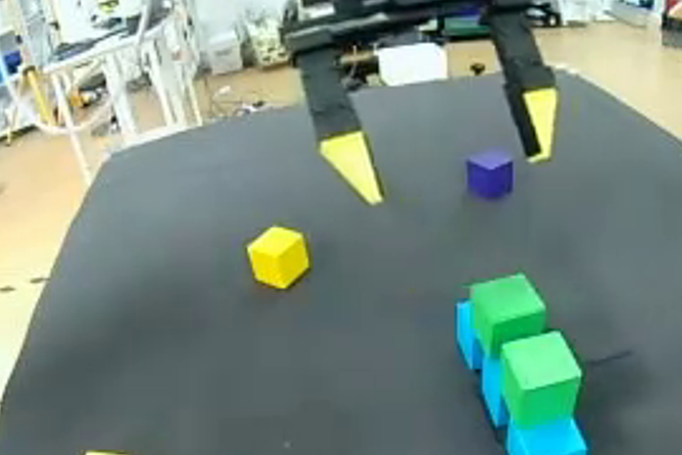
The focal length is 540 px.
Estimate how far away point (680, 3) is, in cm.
347.7
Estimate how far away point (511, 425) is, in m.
0.255
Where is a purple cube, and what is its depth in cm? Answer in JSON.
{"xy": [491, 175], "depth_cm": 44.0}
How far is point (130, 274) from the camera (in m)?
0.410
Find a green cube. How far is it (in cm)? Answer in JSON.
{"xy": [541, 367], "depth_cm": 23.3}
